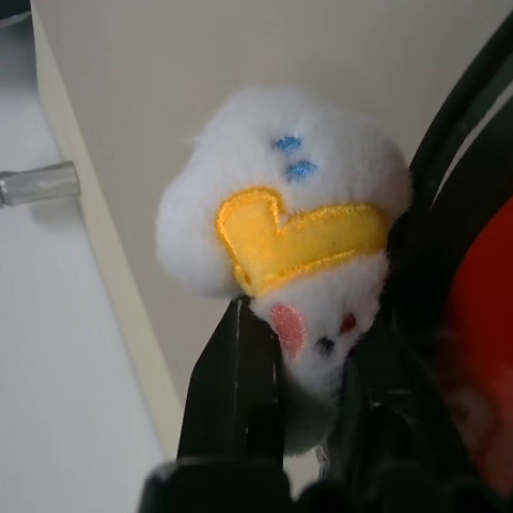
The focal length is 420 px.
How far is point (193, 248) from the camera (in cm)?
7.7
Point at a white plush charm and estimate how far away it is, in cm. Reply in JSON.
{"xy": [279, 204], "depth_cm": 6.9}
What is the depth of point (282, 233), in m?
0.069
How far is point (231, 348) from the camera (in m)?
0.068
